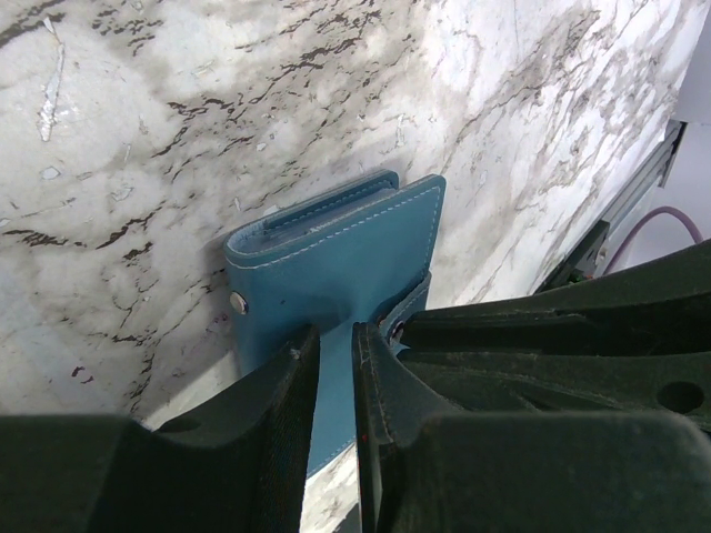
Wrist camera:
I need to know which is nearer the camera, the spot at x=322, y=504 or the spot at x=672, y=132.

spot at x=322, y=504

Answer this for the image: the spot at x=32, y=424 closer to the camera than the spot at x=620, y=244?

yes

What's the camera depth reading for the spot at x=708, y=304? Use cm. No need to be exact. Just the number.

13

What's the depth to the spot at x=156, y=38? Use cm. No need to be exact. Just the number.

9

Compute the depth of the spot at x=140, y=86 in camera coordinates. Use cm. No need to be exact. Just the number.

10

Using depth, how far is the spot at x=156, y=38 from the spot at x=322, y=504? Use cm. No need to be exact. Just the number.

23

